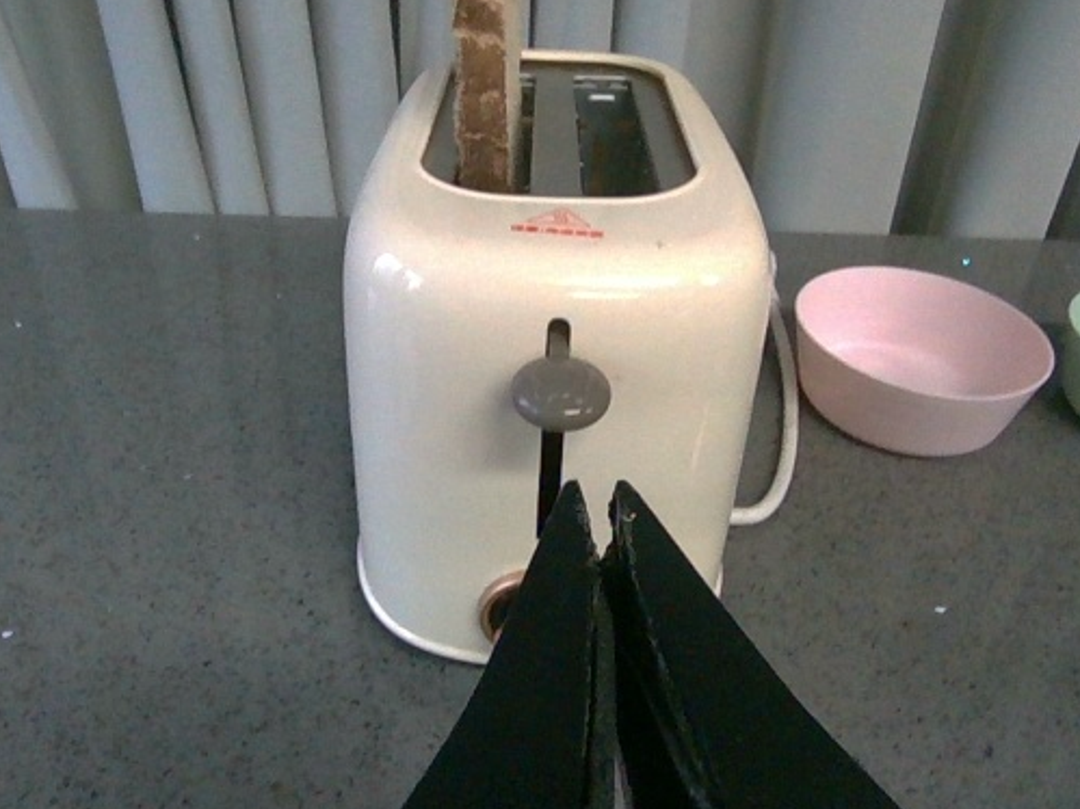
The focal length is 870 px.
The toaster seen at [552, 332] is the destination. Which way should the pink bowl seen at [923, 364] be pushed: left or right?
Left.
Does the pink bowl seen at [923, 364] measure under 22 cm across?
Yes.
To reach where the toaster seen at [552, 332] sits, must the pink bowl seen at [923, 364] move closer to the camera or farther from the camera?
Closer.
